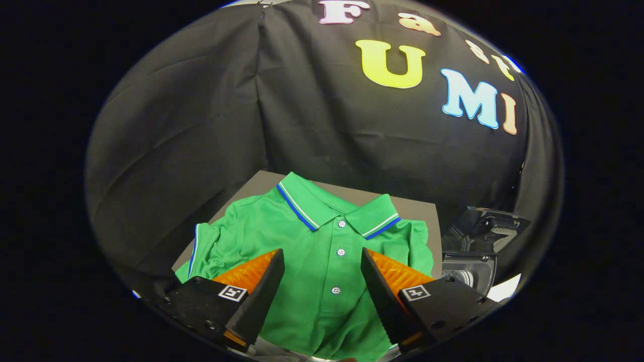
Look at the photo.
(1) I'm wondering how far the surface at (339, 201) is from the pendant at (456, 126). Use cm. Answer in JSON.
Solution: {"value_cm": null}
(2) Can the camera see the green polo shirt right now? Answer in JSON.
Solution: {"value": true}
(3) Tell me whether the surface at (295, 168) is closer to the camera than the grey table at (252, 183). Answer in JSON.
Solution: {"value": false}
